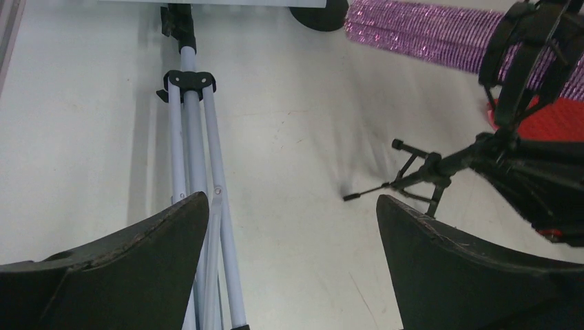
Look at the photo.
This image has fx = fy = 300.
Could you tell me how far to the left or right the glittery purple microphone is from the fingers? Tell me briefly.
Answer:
Looks like 0.100 m right.
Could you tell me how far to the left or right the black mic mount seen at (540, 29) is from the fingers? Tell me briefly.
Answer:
Looks like 0.130 m right.
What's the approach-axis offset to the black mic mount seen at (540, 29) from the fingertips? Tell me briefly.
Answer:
The black mic mount seen at (540, 29): 0.070 m.
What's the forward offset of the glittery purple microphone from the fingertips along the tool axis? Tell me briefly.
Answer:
0.116 m from the fingertips.
